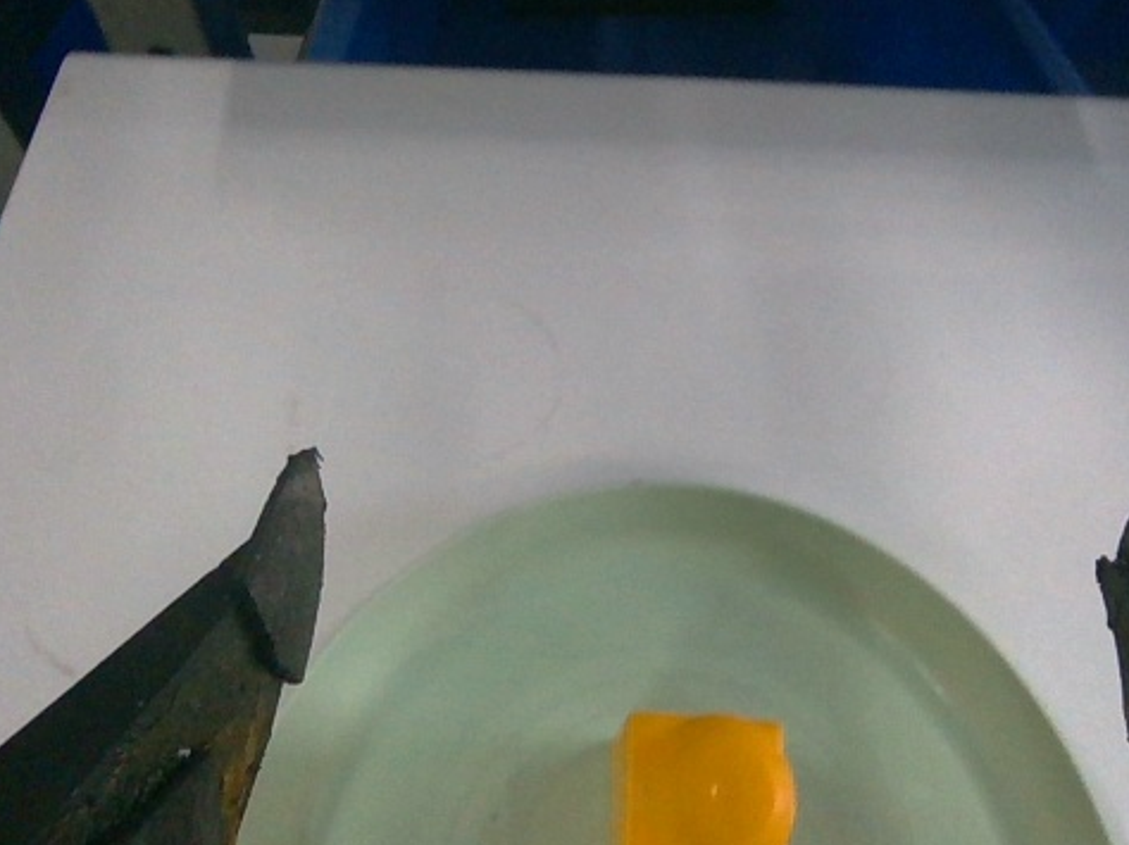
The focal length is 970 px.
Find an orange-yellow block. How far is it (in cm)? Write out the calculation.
Location: (703, 779)
Edges: (615, 804), (794, 804)
Span in the image = 794 - 615 = 179 px
True span ≈ 3.2 cm
Distance from the camera = focal length × true span / span in the image = 970 × 3.2 / 179 = 17.3 cm
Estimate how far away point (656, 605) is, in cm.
23.6
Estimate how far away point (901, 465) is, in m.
0.269
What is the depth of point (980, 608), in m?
0.247
